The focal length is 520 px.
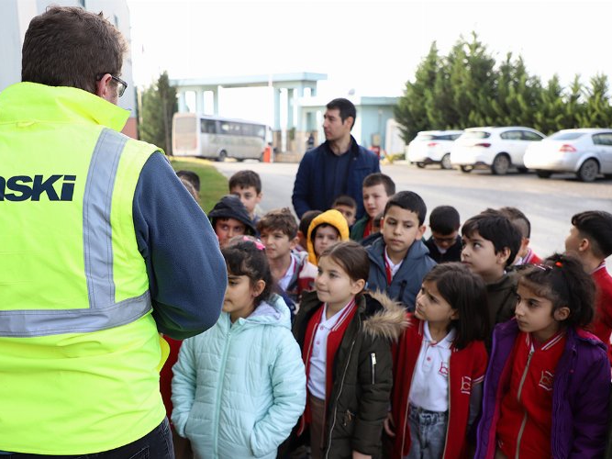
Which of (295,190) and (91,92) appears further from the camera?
(295,190)

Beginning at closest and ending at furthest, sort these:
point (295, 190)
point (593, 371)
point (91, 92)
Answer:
1. point (91, 92)
2. point (593, 371)
3. point (295, 190)

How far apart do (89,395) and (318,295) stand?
62.6 inches

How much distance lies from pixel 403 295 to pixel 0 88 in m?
2.88

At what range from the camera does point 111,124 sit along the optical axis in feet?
4.53

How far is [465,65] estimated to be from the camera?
97.4ft

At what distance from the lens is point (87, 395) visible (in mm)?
1227

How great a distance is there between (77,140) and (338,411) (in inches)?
71.8

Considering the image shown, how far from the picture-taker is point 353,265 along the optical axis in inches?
107

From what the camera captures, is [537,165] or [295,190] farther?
[537,165]

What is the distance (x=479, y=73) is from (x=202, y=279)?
3065 centimetres

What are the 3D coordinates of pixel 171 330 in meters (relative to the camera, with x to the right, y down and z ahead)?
(-0.38, 0.28, 1.45)

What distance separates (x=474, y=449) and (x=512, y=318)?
0.68 meters

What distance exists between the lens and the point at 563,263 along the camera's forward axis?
248 centimetres

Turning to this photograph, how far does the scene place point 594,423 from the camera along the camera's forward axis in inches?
87.5

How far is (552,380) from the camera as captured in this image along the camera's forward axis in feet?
7.56

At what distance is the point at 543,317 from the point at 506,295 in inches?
19.0

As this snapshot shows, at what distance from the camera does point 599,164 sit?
16928mm

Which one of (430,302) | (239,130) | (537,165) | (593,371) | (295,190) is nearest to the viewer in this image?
(593,371)

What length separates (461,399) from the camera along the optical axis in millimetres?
2542

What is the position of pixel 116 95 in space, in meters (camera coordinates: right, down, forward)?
(-0.55, -0.39, 1.49)

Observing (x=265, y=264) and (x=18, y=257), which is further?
(x=265, y=264)

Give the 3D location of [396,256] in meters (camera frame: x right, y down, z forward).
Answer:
(0.58, 0.17, 3.33)
